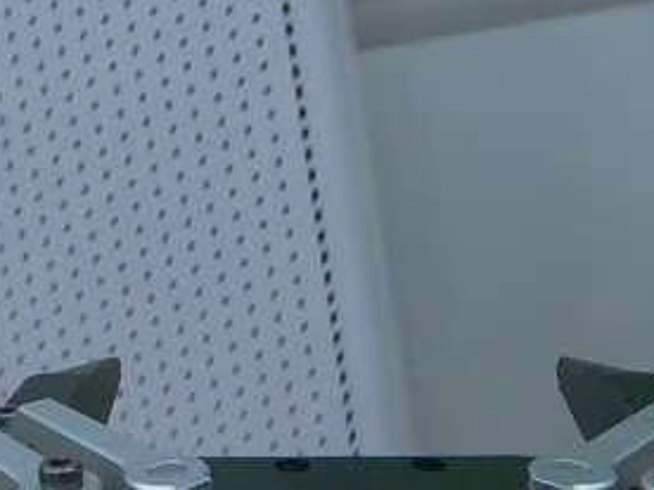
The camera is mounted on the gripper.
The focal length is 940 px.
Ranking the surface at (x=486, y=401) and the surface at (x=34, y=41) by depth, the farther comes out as the surface at (x=486, y=401).
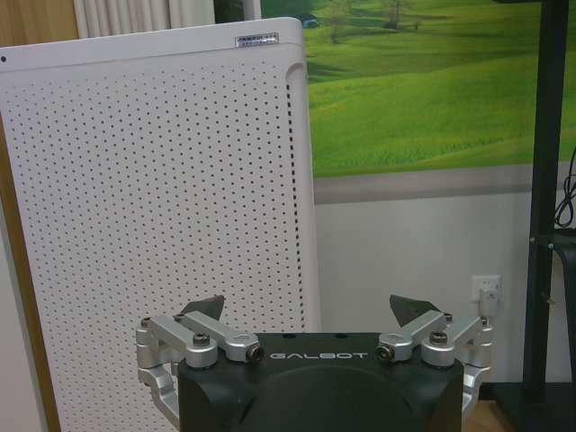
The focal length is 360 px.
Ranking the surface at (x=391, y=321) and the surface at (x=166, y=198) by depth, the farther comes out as the surface at (x=391, y=321).
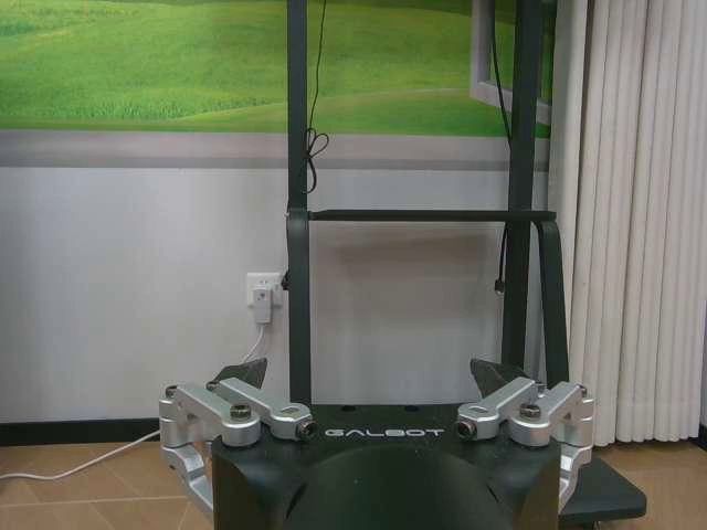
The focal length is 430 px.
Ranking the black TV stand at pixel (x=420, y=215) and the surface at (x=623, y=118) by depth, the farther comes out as the surface at (x=623, y=118).
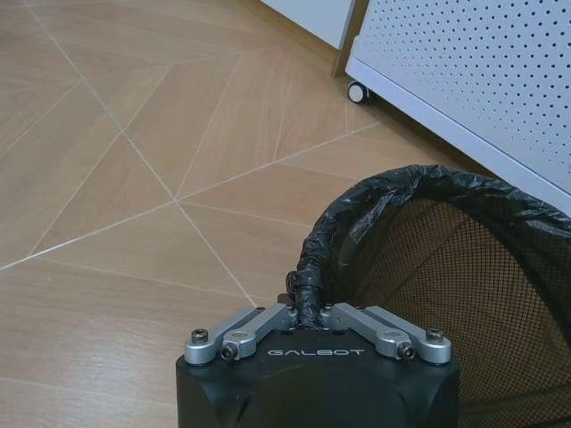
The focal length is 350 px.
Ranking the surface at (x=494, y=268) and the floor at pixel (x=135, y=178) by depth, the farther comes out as the floor at pixel (x=135, y=178).
